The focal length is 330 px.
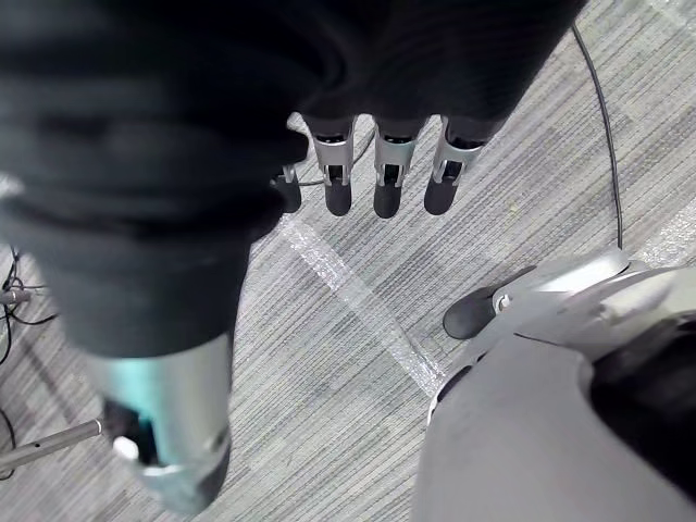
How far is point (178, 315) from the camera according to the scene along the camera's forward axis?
5.7 cm

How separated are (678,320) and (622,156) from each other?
535 mm

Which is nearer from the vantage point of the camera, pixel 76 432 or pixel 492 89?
pixel 492 89

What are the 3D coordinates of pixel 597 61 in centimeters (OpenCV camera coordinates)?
(40.9, -33.7, 51.6)

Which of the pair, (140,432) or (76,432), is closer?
(140,432)

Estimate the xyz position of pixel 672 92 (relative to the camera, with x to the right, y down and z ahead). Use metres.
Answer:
(0.510, -0.277, 0.491)

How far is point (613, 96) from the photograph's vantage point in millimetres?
512

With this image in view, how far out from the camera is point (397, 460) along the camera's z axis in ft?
1.96

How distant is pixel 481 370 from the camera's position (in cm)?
17.0

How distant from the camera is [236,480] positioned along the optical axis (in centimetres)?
68.3

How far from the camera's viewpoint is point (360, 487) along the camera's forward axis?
2.019 feet

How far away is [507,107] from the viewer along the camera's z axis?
85mm

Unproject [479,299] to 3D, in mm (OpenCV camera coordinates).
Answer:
(227, 42, 537)

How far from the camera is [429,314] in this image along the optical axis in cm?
58.4

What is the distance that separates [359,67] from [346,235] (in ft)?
1.84

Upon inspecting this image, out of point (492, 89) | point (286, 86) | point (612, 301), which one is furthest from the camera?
point (612, 301)

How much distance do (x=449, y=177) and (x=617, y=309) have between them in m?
0.10

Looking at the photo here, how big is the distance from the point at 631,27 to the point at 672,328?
2.136 feet

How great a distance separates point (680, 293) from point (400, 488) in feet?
1.95

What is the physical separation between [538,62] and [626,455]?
0.10 metres

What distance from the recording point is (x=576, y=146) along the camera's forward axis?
1.726 feet

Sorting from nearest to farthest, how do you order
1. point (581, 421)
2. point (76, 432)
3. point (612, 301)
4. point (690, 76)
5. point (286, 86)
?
1. point (286, 86)
2. point (581, 421)
3. point (612, 301)
4. point (690, 76)
5. point (76, 432)

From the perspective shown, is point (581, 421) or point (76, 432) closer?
point (581, 421)
